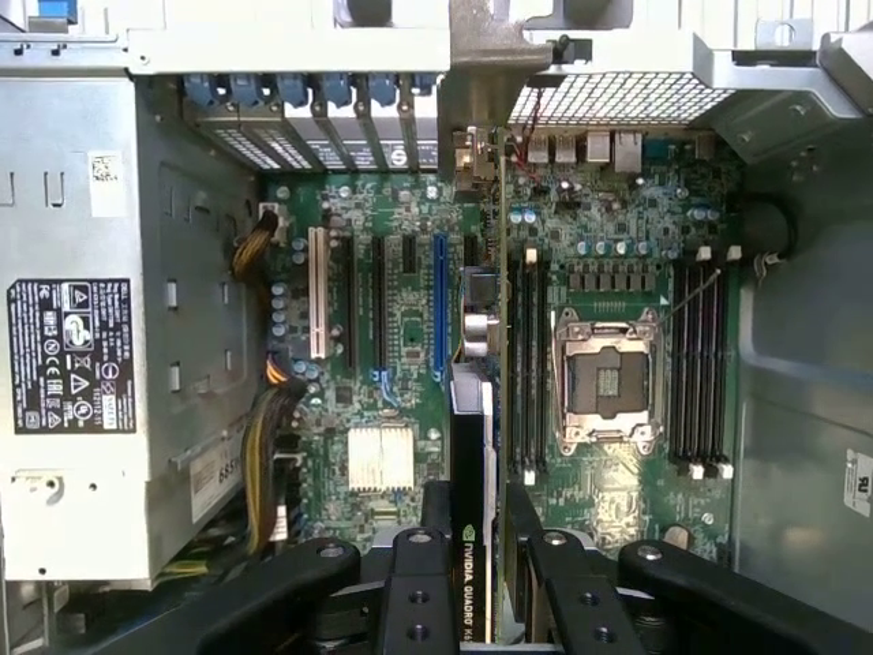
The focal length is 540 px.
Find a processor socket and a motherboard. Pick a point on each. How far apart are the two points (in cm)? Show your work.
Processor socket: at (604, 360), depth ≈ 36.8 cm
Motherboard: at (371, 251), depth ≈ 36.1 cm
Difference in the image plane ≈ 17.5 cm
Depth difference = 36.8 - 36.1 = 0.7 cm
Distance = √(difference in the image plane² + depth difference²) = √(17.5² + 0.7²) = 17.5 cm
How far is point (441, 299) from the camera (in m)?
0.358
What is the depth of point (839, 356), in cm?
27.9
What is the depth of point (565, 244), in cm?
36.3
